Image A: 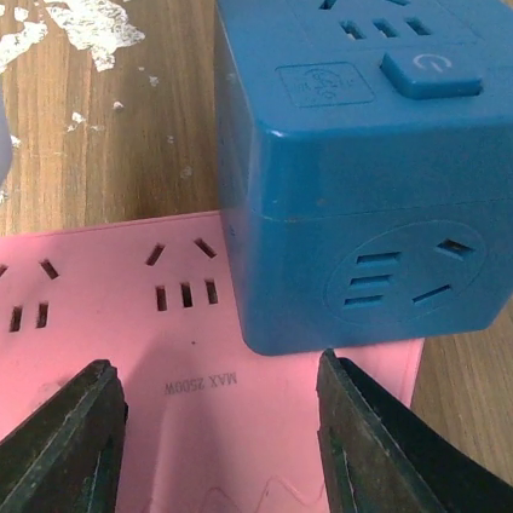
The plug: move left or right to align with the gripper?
Left.
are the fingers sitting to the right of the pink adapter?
Yes.
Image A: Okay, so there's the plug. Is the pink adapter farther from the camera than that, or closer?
Farther.
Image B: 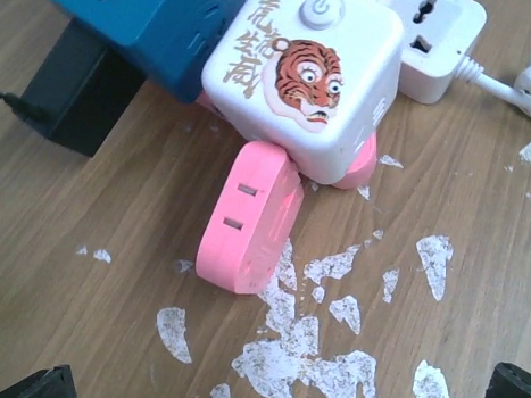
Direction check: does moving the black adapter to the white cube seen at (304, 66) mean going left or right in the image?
Right.
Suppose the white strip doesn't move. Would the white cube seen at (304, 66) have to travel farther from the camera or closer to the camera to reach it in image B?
Farther.
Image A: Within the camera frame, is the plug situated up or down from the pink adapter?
Up.
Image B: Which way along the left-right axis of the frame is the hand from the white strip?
Left.
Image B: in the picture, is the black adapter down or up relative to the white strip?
Down.
